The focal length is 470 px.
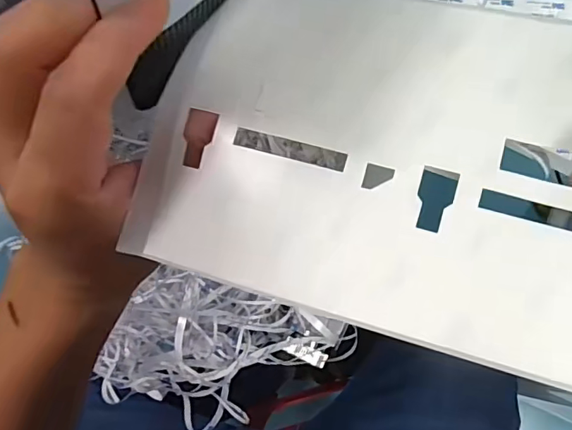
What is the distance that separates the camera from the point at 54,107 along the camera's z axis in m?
0.156

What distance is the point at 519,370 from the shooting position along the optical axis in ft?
0.491

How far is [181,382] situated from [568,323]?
1.496 ft

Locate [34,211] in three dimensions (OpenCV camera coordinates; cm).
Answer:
(-8.2, -0.1, 17.1)

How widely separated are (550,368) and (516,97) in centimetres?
9.5

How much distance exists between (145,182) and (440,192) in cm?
11.2

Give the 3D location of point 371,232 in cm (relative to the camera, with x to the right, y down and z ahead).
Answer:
(3.1, 0.6, 16.5)

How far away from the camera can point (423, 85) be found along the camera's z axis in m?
0.171

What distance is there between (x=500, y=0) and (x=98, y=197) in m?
0.415

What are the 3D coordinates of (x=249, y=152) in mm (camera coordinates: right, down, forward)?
(-13, -23, 180)

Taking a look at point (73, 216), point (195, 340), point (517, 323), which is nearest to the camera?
point (517, 323)

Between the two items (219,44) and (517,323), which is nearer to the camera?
(517,323)

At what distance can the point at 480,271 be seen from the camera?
15.8cm

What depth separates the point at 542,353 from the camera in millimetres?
149

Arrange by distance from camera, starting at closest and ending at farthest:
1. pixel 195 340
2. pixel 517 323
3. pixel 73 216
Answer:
pixel 517 323, pixel 73 216, pixel 195 340

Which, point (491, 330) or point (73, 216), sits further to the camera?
point (73, 216)

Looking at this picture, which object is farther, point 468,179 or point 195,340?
point 195,340

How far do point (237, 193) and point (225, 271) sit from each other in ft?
0.094

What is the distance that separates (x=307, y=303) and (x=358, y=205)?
0.126ft

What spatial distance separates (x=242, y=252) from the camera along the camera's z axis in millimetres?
177

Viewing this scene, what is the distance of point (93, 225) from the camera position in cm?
18.5

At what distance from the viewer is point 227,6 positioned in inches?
7.89

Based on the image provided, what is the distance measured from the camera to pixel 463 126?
0.536ft
